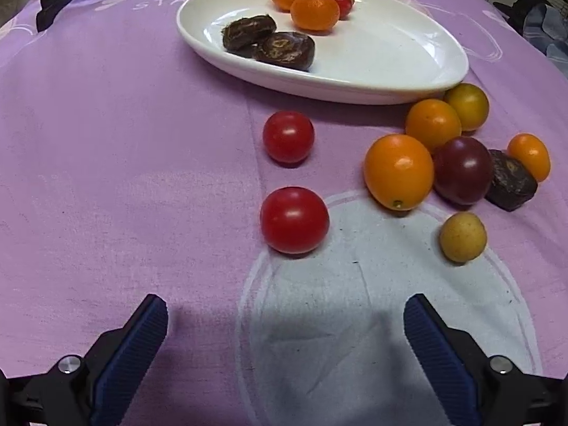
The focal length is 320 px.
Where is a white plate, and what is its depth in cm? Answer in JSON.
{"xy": [389, 54], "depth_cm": 25.7}
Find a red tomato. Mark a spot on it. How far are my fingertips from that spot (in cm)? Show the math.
Where the fingertips would meet: pixel (284, 296), depth: about 13.1 cm
Red tomato: pixel (293, 214), depth: about 13.2 cm
Forward = object depth - fingertip depth = 13.2 - 13.1 = 0.1 cm
Right of the fingertips: about 0.4 cm
Down from the fingertips: about -3.4 cm
Distance = sqrt(forward^2 + right^2 + down^2) = sqrt(0.1^2 + 0.4^2 + (-3.4)^2) = 3.4 cm
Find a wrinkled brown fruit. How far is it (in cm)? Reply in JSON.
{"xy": [288, 49], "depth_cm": 19.6}
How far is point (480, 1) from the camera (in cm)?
44.1
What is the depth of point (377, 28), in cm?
29.1
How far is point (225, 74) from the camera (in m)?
0.22
